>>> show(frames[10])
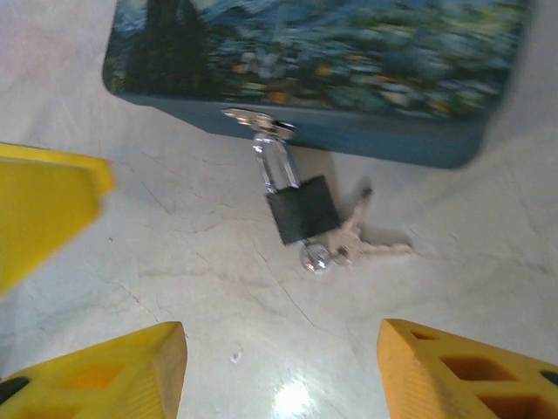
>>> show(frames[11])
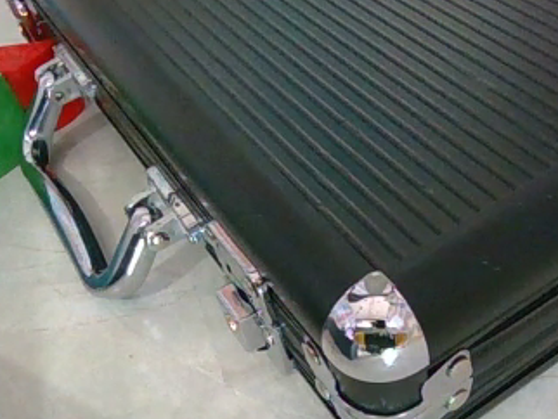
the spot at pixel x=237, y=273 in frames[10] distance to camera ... 8 inches
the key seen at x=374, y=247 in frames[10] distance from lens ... 7 inches
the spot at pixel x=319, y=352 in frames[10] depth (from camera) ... 7 inches
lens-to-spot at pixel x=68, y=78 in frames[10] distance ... 12 inches
